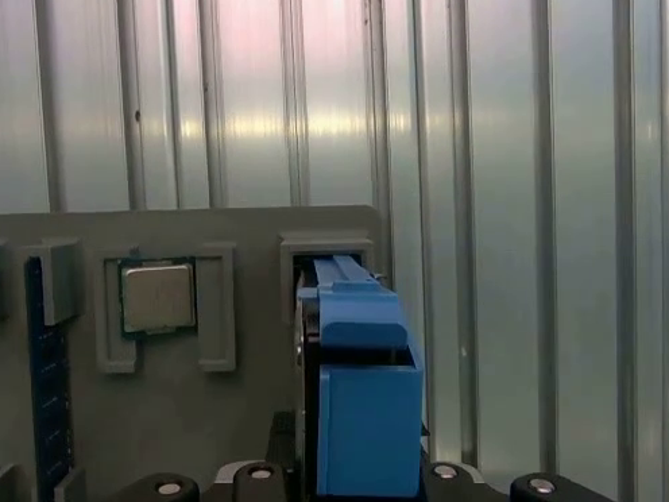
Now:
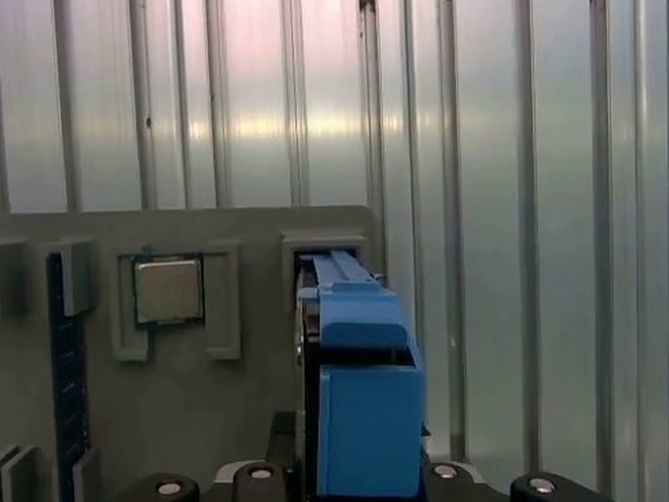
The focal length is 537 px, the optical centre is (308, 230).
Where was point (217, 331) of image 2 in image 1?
[211, 341]
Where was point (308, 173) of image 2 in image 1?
[308, 173]
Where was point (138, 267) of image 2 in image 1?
[125, 273]
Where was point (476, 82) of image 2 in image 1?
[490, 74]
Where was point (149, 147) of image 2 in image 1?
[137, 144]
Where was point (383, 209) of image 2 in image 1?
[389, 211]
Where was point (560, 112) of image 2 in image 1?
[580, 106]
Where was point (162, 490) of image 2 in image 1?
on the gripper
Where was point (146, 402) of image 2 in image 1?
[134, 417]
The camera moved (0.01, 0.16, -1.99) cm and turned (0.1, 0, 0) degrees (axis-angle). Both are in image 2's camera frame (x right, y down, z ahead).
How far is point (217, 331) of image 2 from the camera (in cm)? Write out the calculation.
Same point in image 1: (211, 341)
Lens distortion: small
Without the rotation = (211, 341) rotated by (-0.1, 0, 0) degrees = (211, 342)
Disparity in y = 342 - 331 = 11 px
Pixels from centre = 342 - 230 = 112 px
Depth = (focal length · move down - pixels from centre · move ahead) / disparity = (537 · 0.16 - 112 · (-1.99)) / 11 = (85.92 - (-222.88)) / 11 = 308.8 / 11 = 28.1 cm
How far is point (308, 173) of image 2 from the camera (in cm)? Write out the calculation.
Same point in image 1: (308, 173)
Lens distortion: small
Without the rotation = (308, 173) rotated by (-0.1, 0, 0) degrees = (308, 174)
Disparity in y = 174 - 173 = 1 px, too small to triangulate
Depth ≈ 28.4 cm
